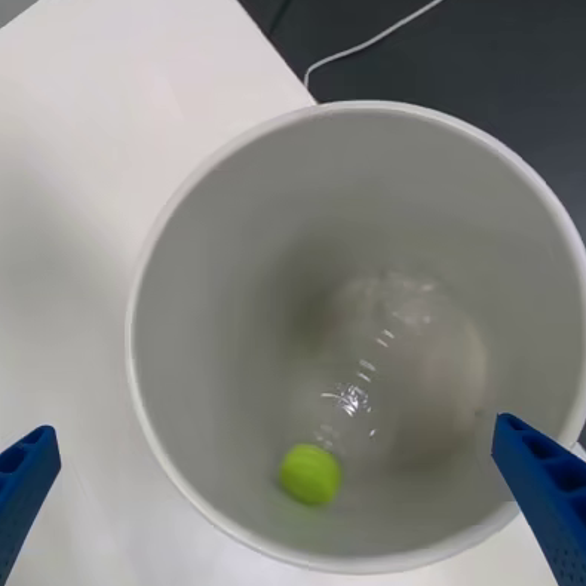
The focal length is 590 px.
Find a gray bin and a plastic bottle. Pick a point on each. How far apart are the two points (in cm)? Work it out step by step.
Gray bin: pixel (226, 235), depth ≈ 33.5 cm
Plastic bottle: pixel (374, 359), depth ≈ 46.4 cm
Gap across the image ≈ 14.0 cm
Depth gap = 46.4 − 33.5 = 12.9 cm
Straight-line distance = √(gap across the image² + depth gap²) = √(14.0² + 12.9²) = 19.0 cm
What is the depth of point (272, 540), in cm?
24.0
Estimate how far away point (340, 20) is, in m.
1.49
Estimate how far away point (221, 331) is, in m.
0.37
